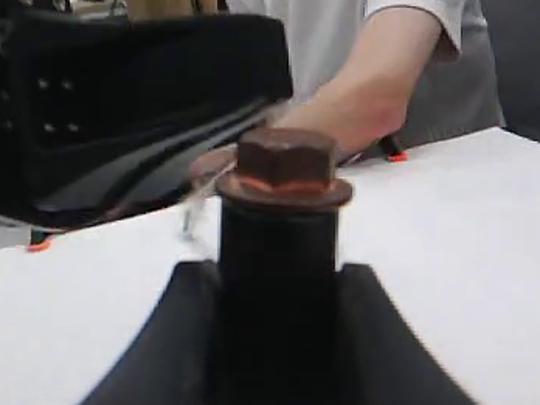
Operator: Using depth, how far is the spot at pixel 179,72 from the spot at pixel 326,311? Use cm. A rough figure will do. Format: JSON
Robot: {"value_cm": 9}
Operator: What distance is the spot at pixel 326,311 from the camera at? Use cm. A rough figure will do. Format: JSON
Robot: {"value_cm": 10}
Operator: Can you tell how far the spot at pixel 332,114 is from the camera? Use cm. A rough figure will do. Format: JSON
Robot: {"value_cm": 64}
